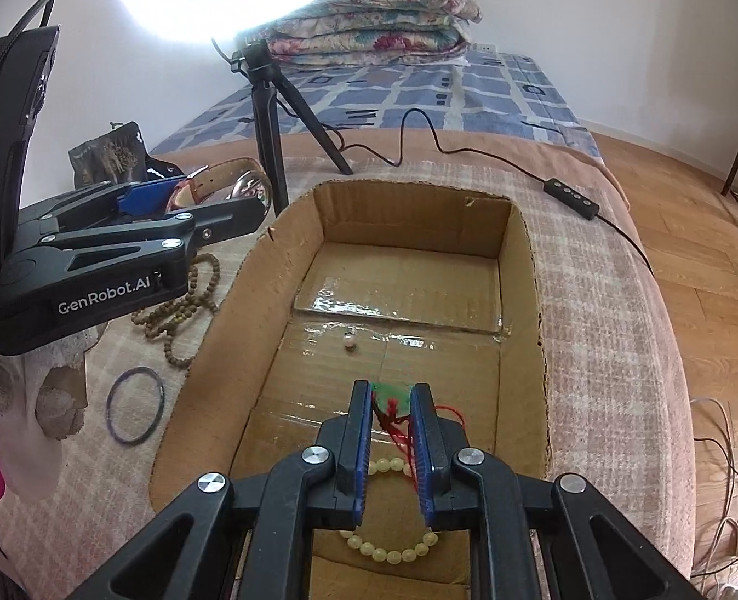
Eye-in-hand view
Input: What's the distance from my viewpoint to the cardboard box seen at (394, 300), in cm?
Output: The depth is 24.9 cm.
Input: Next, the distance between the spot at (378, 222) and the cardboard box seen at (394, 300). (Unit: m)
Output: Around 0.070 m, point to point.
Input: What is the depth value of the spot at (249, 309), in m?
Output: Maybe 0.209 m.
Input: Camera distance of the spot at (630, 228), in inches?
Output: About 11.9 in from the camera.
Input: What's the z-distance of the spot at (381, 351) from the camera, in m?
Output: Depth: 0.224 m.
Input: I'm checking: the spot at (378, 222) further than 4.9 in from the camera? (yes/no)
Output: yes
